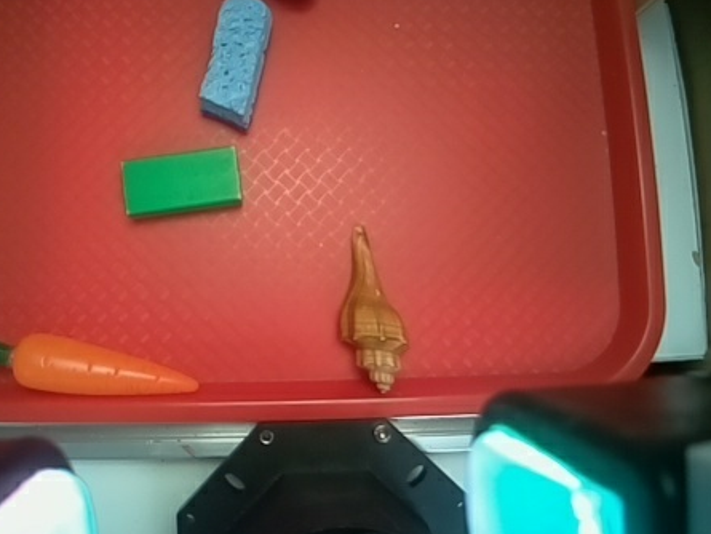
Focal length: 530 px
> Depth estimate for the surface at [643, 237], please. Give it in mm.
approx. 305mm
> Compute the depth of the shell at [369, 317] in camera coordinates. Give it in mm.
approx. 265mm
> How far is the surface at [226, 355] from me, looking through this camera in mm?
approx. 276mm
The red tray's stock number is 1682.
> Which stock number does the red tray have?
The red tray's stock number is 1682.
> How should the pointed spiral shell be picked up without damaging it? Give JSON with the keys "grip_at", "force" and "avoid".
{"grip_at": "the wide middle part", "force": "gentle", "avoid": "squeezing the thin tips"}
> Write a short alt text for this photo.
A red tray seen from above holds several small objects, including a carrot, a spiral shell and a green block.
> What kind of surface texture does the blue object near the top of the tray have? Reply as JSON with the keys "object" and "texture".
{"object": "blue rectangular piece", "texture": "porous, with many small holes"}
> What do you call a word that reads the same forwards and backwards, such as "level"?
A palindrome
